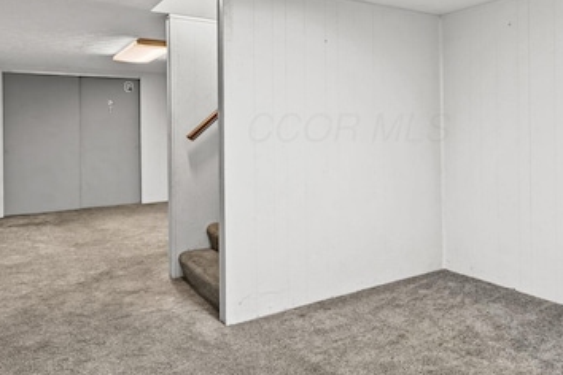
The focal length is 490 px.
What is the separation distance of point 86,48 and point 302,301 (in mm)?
3947

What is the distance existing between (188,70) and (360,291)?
2.29m

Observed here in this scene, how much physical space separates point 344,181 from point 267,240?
0.70 meters

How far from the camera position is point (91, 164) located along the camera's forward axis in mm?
7972

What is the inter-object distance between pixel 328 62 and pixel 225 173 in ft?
3.53

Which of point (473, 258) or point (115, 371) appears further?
point (473, 258)

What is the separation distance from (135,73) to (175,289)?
4.88m

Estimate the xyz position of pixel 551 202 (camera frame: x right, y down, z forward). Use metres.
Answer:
(1.80, 0.11, 3.12)

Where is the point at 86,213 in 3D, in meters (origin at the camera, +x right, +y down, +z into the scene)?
(-2.72, 0.33, 7.56)

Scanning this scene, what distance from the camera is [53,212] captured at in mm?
7769

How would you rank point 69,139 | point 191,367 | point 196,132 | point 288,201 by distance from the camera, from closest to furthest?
point 191,367
point 288,201
point 196,132
point 69,139

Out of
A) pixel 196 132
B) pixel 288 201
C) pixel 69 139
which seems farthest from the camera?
pixel 69 139

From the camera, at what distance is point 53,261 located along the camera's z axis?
196 inches

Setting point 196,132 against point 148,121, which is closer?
point 196,132

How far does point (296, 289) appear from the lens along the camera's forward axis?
342 centimetres

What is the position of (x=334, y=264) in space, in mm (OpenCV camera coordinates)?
(392, 534, 3553)

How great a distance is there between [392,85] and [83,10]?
2473mm

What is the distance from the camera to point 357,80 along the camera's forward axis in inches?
139

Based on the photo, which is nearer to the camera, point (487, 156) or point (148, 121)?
point (487, 156)

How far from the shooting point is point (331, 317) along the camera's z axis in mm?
3208

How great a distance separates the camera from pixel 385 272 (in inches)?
148

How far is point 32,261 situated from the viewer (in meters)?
5.01

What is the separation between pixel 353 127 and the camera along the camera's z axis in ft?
11.7
